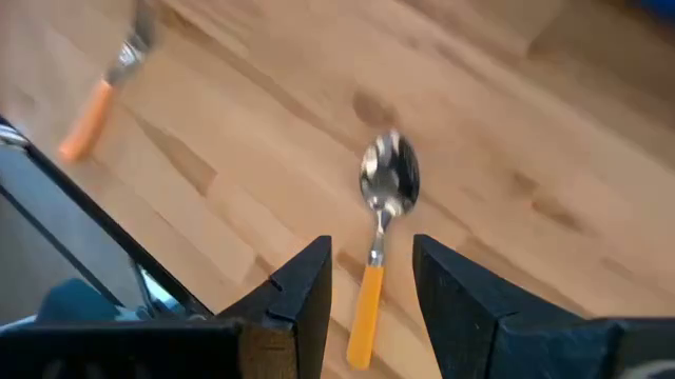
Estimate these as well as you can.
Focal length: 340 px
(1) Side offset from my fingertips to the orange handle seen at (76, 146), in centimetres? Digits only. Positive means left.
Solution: +29.2
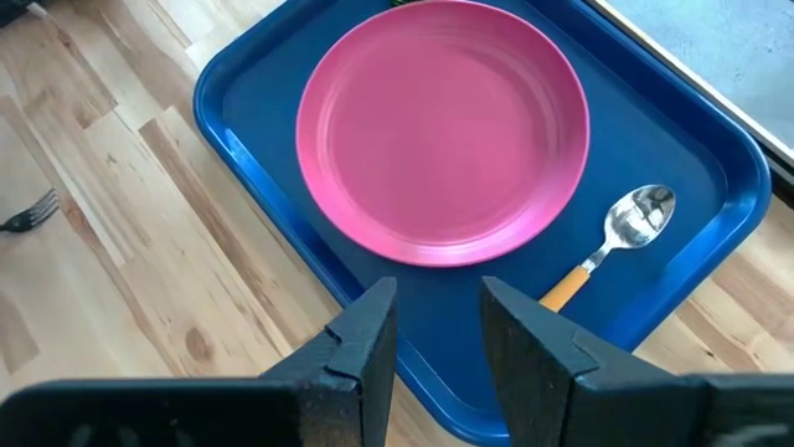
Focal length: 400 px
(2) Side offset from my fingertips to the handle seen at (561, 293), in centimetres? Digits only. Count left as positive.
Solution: -11.8
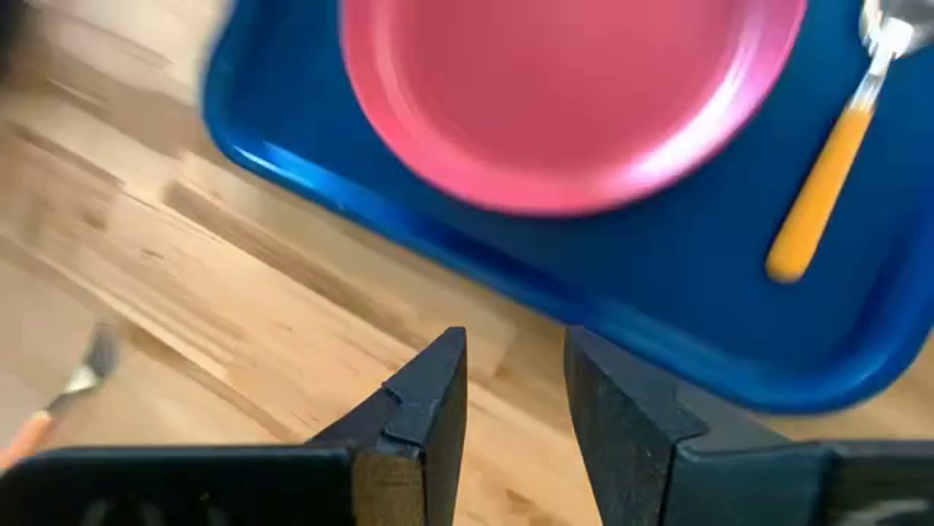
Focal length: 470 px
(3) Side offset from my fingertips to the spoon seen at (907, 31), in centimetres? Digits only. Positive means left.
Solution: -21.2
